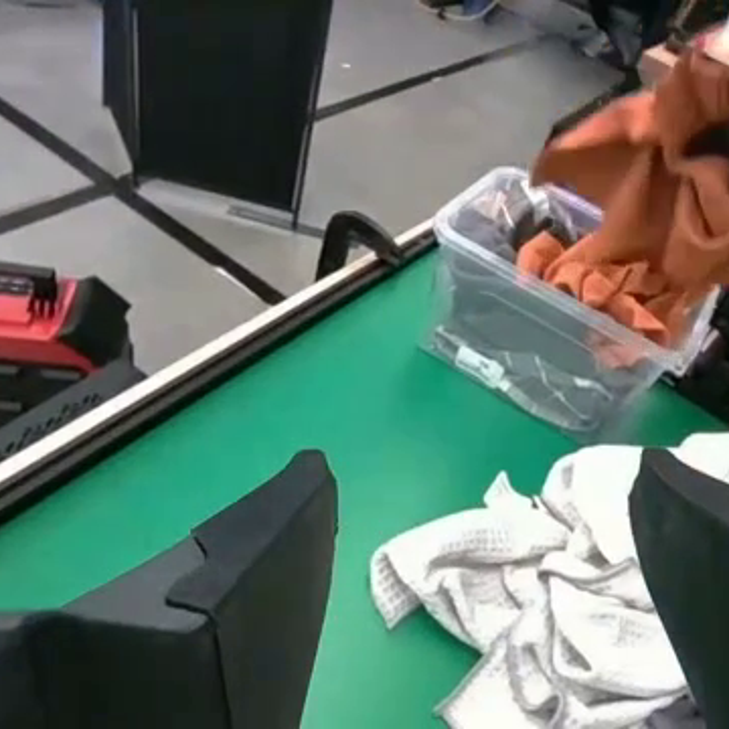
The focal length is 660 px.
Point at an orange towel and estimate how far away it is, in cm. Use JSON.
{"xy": [673, 244], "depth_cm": 52.7}
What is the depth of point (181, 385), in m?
0.55
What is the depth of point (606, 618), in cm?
44.3
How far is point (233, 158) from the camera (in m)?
2.00
